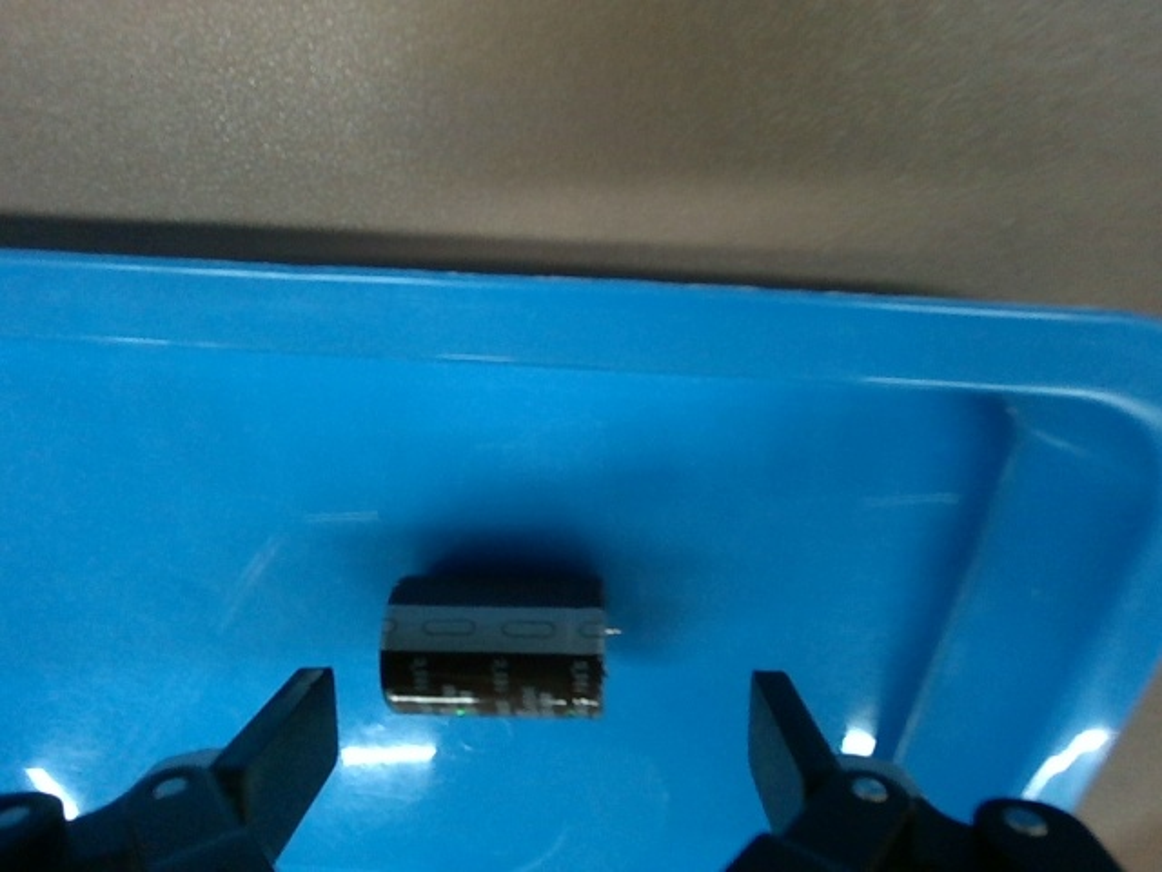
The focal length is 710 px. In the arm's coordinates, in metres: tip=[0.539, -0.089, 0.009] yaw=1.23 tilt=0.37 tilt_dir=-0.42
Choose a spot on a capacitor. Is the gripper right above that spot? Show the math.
Capacitor: pixel (496, 651)
Where the gripper would land: (548, 657)
Gap right in the picture ≈ -0.007 m
Gap up in the picture ≈ 0.027 m
Picture right, in the arm's axes = (cos(yaw), sin(yaw)) = (cos(1.23), sin(1.23)) = (0.334, 0.942)
Picture up, in the arm's axes = (-sin(yaw), cos(yaw)) = (-0.942, 0.334)
Move = gap right · picture right + gap up · picture up = -0.007 · (0.334, 0.942) + 0.027 · (-0.942, 0.334) = (-0.028, 0.002) m
Target = tip + move = (0.539, -0.089) + (-0.028, 0.002) = (0.511, -0.087) m
Distance to move = √((-0.028)² + 0.002²) = 0.028 m
Lined up (within 0.02 m)? 0.028 ≥ 0.02, so no
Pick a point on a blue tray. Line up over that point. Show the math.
Blue tray: pixel (545, 326)
Where the gripper would land: (548, 657)
Gap right in the picture ≈ 0.006 m
Gap up in the picture ≈ 0.097 m
Picture right, in the arm's axes = (cos(yaw), sin(yaw)) = (cos(1.23), sin(1.23)) = (0.334, 0.942)
Picture up, in the arm's axes = (-sin(yaw), cos(yaw)) = (-0.942, 0.334)
Move = gap right · picture right + gap up · picture up = 0.006 · (0.334, 0.942) + 0.097 · (-0.942, 0.334) = (-0.089, 0.038) m
Target = tip + move = (0.539, -0.089) + (-0.089, 0.038) = (0.450, -0.051) m
Distance to move = √((-0.089)² + 0.038²) = 0.097 m
Lined up before moving (within 0.02 m)? 0.097 ≥ 0.02, so no
